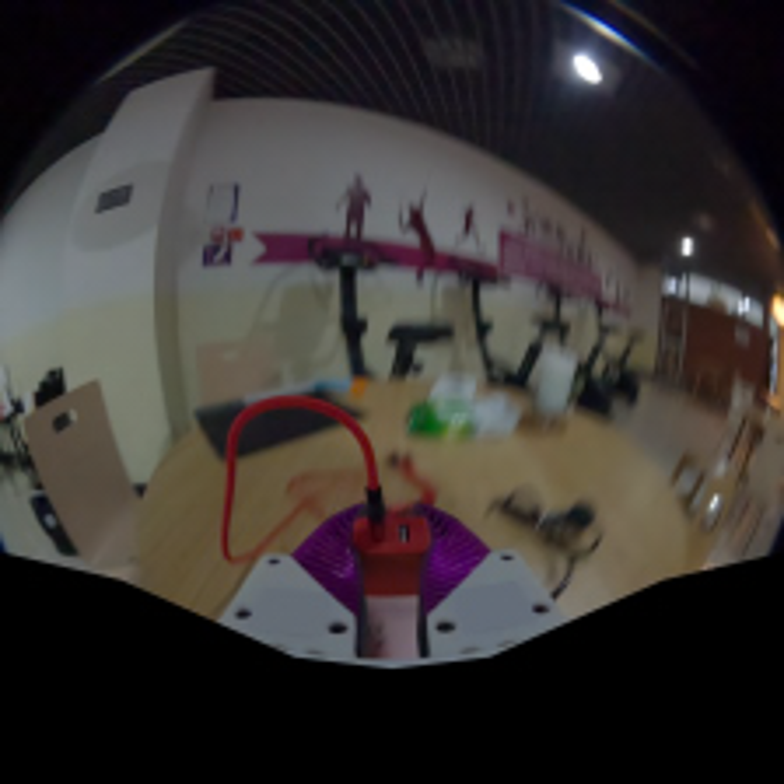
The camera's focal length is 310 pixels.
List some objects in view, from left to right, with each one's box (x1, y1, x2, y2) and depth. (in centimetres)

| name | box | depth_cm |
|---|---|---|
| black laptop | [196, 392, 360, 458] | 53.8 |
| green plastic package | [406, 399, 476, 441] | 55.1 |
| white bottle | [536, 346, 578, 416] | 55.5 |

